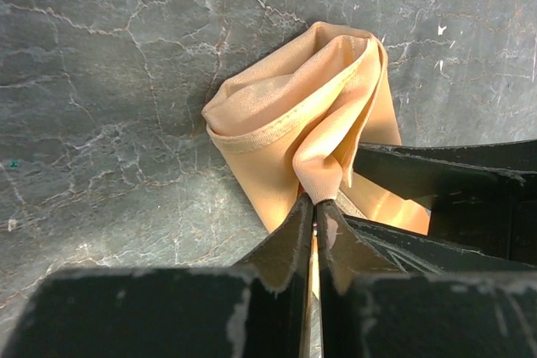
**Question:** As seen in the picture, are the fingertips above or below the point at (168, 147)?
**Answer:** below

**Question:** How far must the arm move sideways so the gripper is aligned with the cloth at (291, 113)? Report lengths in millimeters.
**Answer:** 8 mm to the left

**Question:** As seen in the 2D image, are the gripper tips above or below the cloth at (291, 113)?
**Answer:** below

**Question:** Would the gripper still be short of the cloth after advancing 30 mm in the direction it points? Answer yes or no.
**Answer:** no

